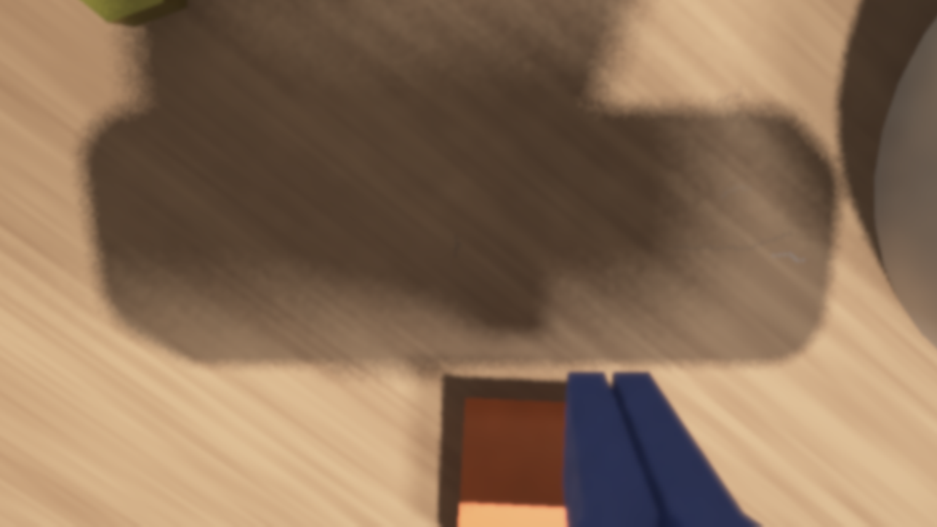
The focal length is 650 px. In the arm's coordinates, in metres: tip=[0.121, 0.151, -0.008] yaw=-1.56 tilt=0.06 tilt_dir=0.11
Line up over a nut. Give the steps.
Nut: pixel (133, 7)
Going straight down, the gripper lands at: (571, 333)
Error right in the image ≈ -0.068 m
Error up in the image ≈ 0.057 m
Image right, in the arm's axes = (cos(yaw), sin(yaw)) = (cos(-1.56), sin(-1.56)) = (0.011, -1.000)
Image up, in the arm's axes = (-sin(yaw), cos(yaw)) = (1.000, 0.011)
Move = error right × image right + error up × image up = -0.068 × (0.011, -1.000) + 0.057 × (1.000, 0.011) = (0.056, 0.069) m
New position = tip + move = (0.121, 0.151) + (0.056, 0.069) = (0.177, 0.220) m
Distance to move = √(0.056² + 0.069²) = 0.089 m
Lined up before the move (within 0.02 m)? 0.089 ≥ 0.02, so no
